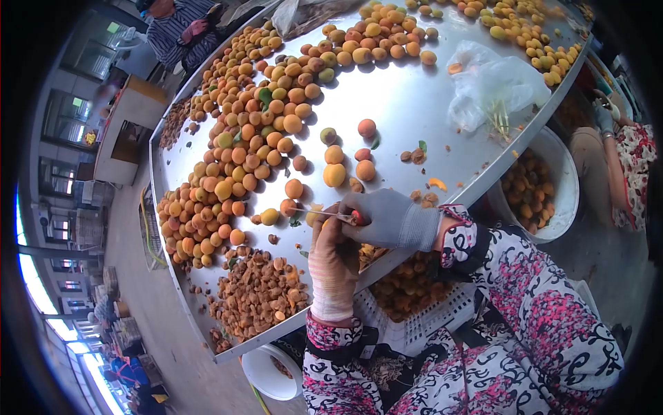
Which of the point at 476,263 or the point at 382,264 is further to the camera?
the point at 382,264

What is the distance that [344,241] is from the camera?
0.30m

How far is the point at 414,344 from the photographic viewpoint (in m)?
0.49

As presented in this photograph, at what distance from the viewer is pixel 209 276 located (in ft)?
1.70

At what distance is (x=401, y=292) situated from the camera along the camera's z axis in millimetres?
673

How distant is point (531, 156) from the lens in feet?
1.41

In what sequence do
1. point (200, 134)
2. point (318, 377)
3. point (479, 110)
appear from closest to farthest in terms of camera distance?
point (318, 377)
point (479, 110)
point (200, 134)

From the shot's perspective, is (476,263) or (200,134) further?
(200,134)

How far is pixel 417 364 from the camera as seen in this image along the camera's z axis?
360mm

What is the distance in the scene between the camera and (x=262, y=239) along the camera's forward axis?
47.4 cm

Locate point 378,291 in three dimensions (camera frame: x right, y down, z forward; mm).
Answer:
(136, 284, 715)

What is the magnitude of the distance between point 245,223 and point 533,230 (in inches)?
30.34

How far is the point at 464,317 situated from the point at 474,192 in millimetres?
345

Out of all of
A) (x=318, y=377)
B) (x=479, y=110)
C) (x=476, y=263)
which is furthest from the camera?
(x=479, y=110)

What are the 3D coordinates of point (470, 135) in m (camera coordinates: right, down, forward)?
(0.262, -0.156, 0.351)

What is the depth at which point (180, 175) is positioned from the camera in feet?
2.06

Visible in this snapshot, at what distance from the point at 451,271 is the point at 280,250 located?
13.57 inches

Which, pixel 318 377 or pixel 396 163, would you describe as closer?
pixel 318 377

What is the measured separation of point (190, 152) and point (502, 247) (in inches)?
35.78

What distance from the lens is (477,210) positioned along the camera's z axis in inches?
18.68

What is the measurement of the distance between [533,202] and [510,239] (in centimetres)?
39.1

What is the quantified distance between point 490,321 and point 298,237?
17.12 inches

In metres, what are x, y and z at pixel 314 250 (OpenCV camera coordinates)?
(-0.035, 0.050, 0.279)
